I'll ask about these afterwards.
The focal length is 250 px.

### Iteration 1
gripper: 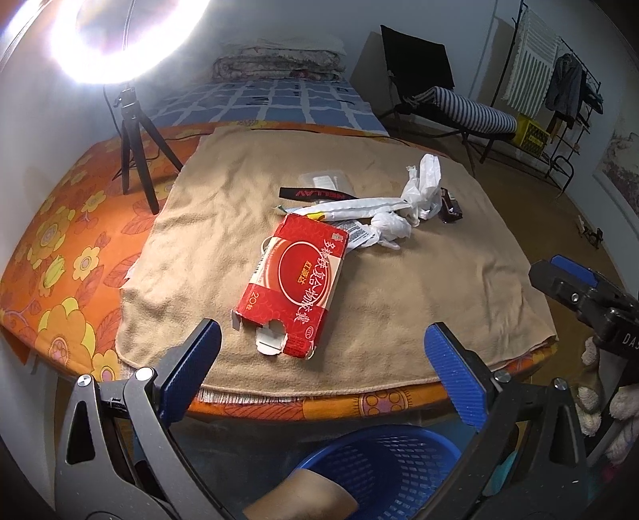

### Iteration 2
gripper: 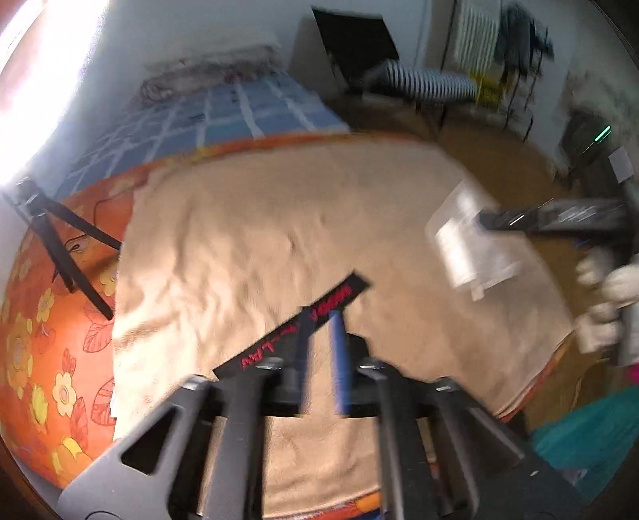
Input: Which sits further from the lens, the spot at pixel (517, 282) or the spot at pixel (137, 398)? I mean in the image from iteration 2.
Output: the spot at pixel (517, 282)
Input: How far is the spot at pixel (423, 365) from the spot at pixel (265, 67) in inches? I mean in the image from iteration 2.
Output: 53.6 inches
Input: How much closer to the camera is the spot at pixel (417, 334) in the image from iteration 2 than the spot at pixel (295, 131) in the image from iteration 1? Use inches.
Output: 11.4 inches
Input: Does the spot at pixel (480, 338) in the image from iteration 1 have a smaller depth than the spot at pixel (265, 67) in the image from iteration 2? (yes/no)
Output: yes
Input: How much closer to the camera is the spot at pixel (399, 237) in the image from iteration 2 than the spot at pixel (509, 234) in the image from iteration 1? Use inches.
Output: 3.5 inches
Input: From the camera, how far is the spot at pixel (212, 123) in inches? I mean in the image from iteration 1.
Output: 22.1 inches
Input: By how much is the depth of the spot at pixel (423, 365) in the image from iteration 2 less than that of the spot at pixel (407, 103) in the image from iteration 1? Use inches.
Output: 29.7 inches
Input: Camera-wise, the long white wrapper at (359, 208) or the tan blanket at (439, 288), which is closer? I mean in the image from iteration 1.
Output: the tan blanket
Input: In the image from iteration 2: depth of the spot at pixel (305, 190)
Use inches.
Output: 14.4 inches
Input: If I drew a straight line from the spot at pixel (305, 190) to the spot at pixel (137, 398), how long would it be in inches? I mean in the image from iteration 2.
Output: 13.9 inches
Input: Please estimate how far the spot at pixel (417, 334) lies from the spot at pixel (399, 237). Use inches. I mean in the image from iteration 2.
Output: 5.4 inches
